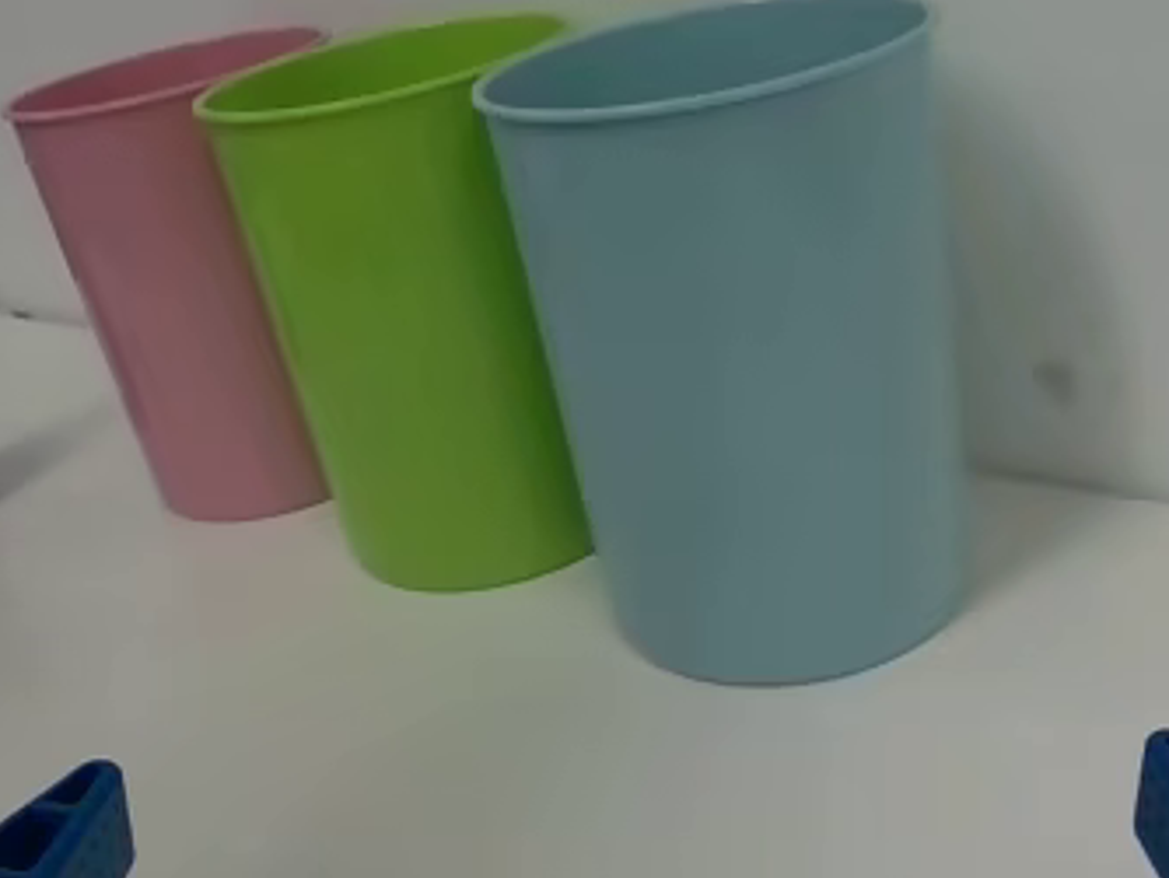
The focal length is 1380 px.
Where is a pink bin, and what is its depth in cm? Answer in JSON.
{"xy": [141, 215], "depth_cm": 64.0}
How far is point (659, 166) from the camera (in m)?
0.420
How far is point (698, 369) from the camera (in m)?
0.453
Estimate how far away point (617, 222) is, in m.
0.436
